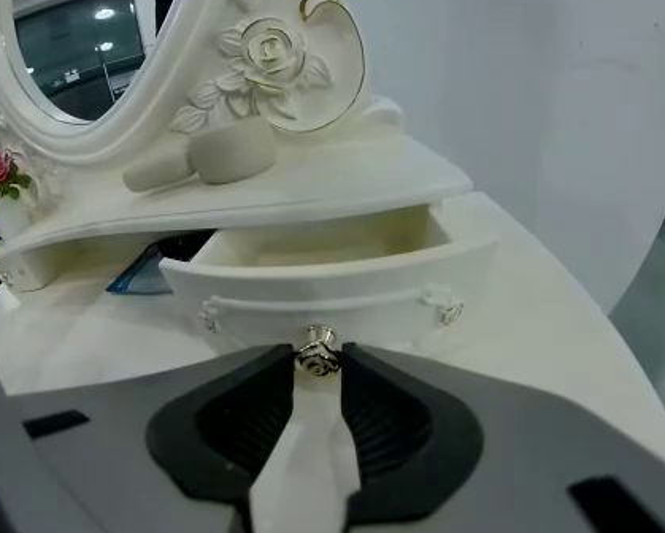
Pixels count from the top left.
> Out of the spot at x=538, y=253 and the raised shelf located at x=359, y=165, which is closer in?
Of the two, the spot at x=538, y=253 and the raised shelf located at x=359, y=165, the one nearest the camera is the raised shelf located at x=359, y=165.
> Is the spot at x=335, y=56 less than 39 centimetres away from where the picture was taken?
yes
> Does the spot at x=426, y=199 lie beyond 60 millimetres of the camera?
yes
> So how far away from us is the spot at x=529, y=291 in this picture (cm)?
The spot at x=529, y=291 sits 16.9 centimetres from the camera.
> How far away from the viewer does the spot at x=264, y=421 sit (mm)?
Along the camera's viewing axis, the spot at x=264, y=421 is 92 millimetres out.
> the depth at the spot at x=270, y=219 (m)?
Along the camera's viewing axis, the spot at x=270, y=219 is 0.133 metres out.
